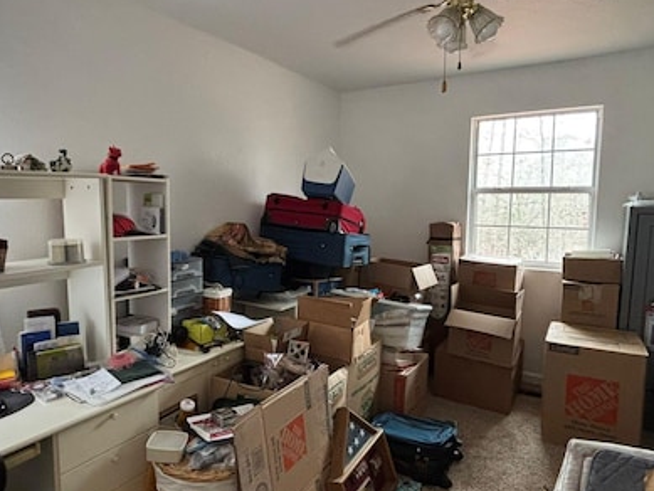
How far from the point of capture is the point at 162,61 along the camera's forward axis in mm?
2400

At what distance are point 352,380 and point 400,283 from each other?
1097mm

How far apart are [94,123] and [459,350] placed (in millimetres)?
2788

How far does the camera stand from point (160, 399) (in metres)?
1.79

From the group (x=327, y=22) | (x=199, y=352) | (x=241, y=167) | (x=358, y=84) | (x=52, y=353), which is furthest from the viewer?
(x=358, y=84)

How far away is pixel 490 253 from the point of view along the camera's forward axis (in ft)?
12.1

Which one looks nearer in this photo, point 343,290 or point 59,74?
point 59,74

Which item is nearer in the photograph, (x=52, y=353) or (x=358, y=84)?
(x=52, y=353)

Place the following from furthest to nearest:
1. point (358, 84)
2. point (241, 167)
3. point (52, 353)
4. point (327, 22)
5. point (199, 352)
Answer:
point (358, 84)
point (241, 167)
point (327, 22)
point (199, 352)
point (52, 353)

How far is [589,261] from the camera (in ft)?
9.72

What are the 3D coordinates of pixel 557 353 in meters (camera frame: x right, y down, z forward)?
(1.43, 0.68, 2.74)

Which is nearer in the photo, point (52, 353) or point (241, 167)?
point (52, 353)

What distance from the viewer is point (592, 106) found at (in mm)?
3186

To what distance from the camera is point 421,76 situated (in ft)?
11.8

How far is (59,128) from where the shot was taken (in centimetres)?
193

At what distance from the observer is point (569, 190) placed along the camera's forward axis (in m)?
3.35

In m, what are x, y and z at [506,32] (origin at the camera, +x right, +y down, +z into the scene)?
(1.08, -1.29, 2.65)

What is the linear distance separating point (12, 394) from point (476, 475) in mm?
2295

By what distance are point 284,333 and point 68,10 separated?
193cm

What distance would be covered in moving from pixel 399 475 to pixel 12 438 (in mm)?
1874

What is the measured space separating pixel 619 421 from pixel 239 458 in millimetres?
2363

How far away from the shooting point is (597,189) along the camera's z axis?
3234mm

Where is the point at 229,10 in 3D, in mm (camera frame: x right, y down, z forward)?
(-544, -1291, 2332)
